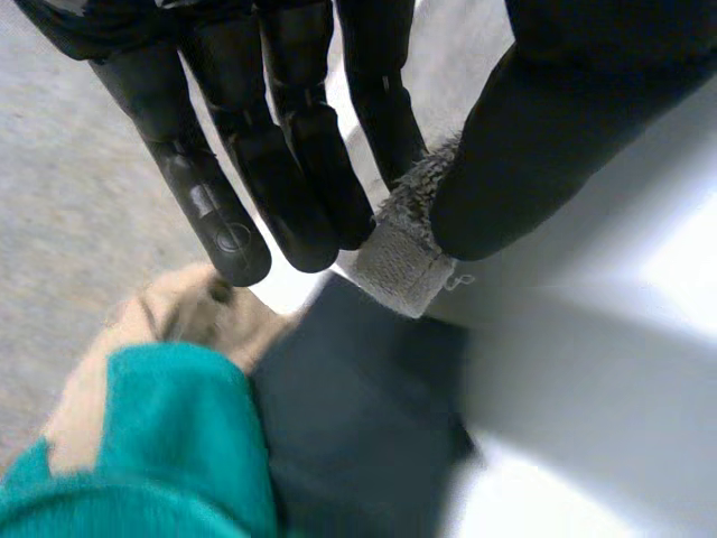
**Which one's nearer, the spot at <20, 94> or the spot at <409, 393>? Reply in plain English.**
The spot at <409, 393> is closer.

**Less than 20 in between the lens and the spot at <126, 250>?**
no

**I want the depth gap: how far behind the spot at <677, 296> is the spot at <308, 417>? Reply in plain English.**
It's 1.8 in farther away.

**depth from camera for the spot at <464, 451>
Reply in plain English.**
It's 7.7 in away.

